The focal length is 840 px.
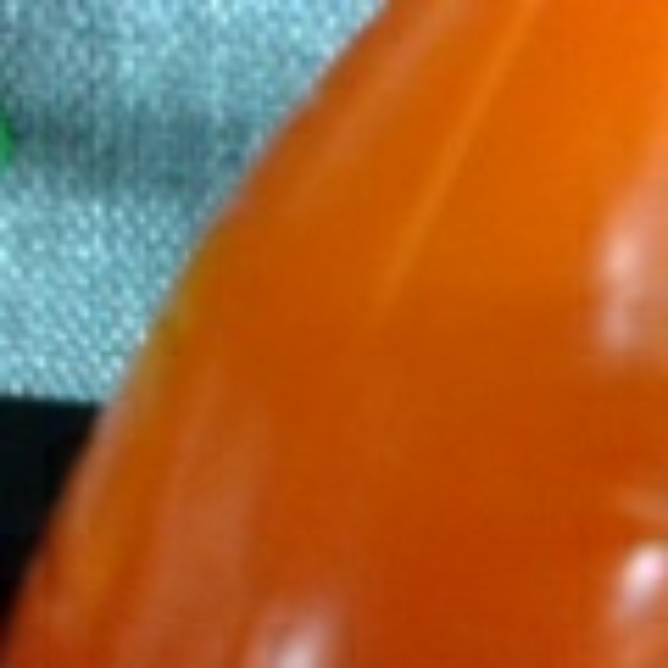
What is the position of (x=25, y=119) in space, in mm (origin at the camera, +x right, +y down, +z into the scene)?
(-39, -28, 100)

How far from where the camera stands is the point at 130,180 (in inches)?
3.95

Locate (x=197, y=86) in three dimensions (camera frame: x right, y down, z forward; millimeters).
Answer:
(-19, -32, 98)

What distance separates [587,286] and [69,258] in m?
0.08

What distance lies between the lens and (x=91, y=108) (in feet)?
0.33

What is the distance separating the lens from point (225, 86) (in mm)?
98

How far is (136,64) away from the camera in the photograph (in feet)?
0.32

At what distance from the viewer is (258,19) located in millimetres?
97

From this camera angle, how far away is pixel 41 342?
0.10m

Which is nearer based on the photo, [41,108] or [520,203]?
[520,203]

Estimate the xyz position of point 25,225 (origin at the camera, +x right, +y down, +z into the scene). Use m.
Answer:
(-0.040, -0.016, 0.102)

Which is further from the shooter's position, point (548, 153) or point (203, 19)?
point (203, 19)

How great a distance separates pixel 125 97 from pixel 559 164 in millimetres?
69

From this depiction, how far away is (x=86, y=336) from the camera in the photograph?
104 millimetres

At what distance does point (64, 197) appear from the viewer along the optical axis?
10.1 cm

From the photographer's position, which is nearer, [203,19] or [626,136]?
[626,136]

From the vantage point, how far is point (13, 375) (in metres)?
0.10

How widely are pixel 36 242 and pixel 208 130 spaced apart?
0.082 ft

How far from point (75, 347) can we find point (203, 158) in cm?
2.8

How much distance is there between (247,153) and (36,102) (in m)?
0.03

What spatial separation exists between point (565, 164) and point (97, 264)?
0.07m
